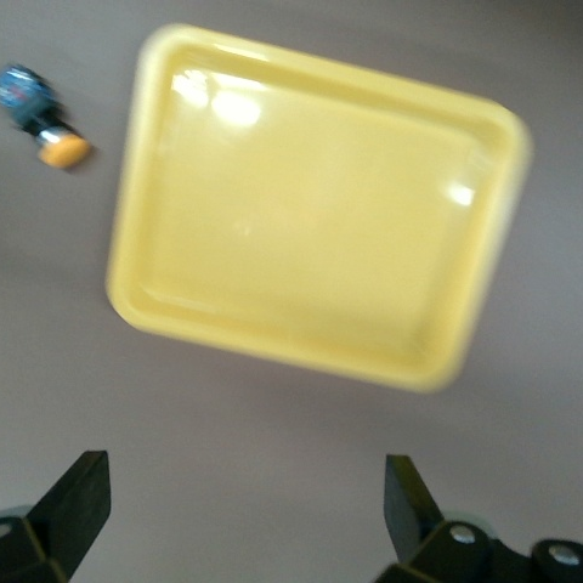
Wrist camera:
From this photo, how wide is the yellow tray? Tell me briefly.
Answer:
Roughly 13.8 inches.
